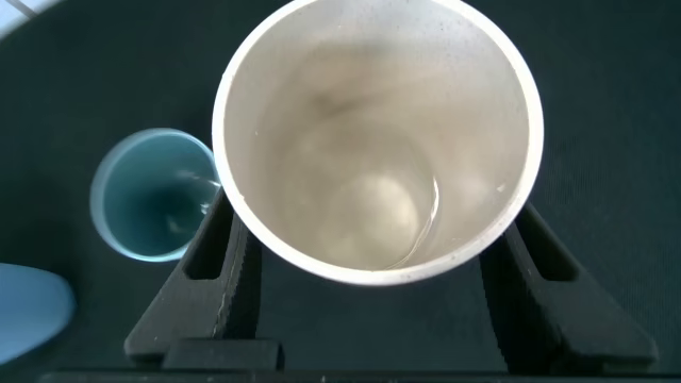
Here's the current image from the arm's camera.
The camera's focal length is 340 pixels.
- Report the depth value at the spot at (x=26, y=247). Answer in cm. Answer in a sentence.
- Looking through the camera, the spot at (x=26, y=247) is about 28.6 centimetres away.
- In this picture, how far from the camera is the spot at (x=333, y=338) (cm)? Answer in a sentence.
- From where the picture was taken, the spot at (x=333, y=338) is about 25.8 centimetres away.
- How much distance separates the camera from the spot at (x=276, y=21) (cm)? Answer in a sentence.
- The range from the camera to the spot at (x=276, y=21) is 9.0 centimetres.
- Checking: how far is the spot at (x=151, y=243) from my camera right now (cm)? Answer in a sentence.
- The spot at (x=151, y=243) sits 21.8 centimetres from the camera.
- Could you check which is nearer to the camera, the spot at (x=638, y=281) or the spot at (x=18, y=205)? Answer in a sentence.
- Measured from the camera, the closer of the spot at (x=638, y=281) and the spot at (x=18, y=205) is the spot at (x=638, y=281).
- Compute the depth of the spot at (x=72, y=340) in camera coordinates. Answer in cm. Answer in a sentence.
- From where the picture was taken, the spot at (x=72, y=340) is about 26.9 centimetres away.
